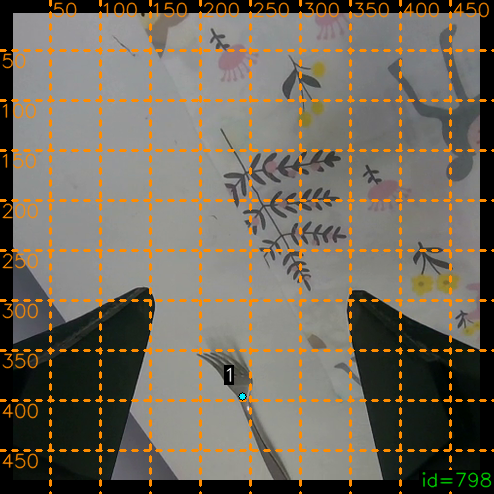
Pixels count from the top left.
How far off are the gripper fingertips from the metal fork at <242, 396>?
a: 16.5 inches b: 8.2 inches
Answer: b
